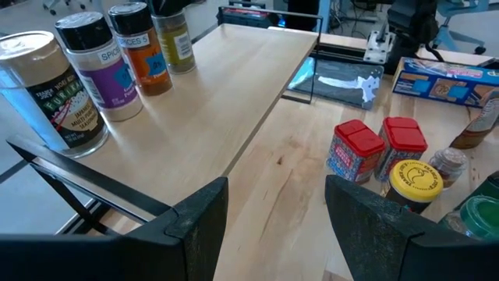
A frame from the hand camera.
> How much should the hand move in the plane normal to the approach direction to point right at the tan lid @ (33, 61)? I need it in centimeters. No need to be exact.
18 centimeters to the left, then 5 centimeters up
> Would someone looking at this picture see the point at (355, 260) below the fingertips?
yes
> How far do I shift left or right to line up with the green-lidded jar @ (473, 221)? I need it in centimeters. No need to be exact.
20 centimeters to the right
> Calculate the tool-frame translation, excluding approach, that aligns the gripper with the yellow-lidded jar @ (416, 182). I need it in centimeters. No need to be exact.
17 centimeters to the right, then 7 centimeters down
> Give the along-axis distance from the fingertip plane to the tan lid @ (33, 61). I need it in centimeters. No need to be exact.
11 centimeters
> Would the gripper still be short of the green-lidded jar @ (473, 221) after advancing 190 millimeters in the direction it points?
no
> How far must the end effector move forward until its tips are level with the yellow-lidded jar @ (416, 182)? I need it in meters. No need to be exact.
0.14 meters
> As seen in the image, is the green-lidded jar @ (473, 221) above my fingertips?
no
